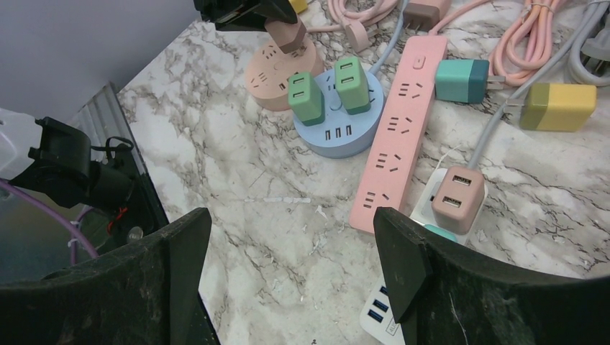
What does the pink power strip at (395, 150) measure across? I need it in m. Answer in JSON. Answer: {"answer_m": 0.045}
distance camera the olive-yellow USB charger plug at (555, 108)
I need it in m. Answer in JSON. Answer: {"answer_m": 0.255}
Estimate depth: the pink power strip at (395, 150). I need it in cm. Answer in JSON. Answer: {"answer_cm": 30.8}
